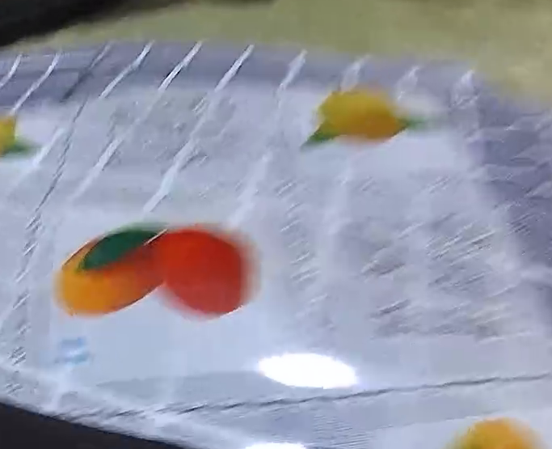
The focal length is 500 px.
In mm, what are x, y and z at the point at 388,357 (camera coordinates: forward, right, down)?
(183, 44, 49)

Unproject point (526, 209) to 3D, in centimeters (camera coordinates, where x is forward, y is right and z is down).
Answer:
(26.1, 14.3, -1.5)

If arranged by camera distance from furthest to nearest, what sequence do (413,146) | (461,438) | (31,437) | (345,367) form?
(413,146), (345,367), (461,438), (31,437)

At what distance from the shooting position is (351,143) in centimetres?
28.9

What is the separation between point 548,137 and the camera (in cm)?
33.0

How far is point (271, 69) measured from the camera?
369 mm

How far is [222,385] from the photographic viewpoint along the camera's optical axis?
0.169 m

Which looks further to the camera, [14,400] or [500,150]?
[500,150]

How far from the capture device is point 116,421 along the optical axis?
15.7 cm

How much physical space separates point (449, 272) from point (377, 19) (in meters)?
0.366

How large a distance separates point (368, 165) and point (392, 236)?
0.184ft

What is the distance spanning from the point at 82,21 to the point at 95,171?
334 mm

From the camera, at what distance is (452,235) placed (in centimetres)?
23.8

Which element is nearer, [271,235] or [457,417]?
[457,417]

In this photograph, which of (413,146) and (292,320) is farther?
(413,146)

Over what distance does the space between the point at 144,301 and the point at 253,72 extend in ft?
0.743

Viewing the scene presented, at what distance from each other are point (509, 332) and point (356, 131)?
0.502ft

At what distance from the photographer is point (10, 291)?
0.641 feet

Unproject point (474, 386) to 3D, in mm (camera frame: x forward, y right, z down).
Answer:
(175, 78, 58)

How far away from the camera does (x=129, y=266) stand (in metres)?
0.208

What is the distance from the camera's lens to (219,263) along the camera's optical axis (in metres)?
0.212

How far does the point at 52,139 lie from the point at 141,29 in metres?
0.226

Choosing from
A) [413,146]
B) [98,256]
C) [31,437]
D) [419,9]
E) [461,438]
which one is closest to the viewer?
[31,437]
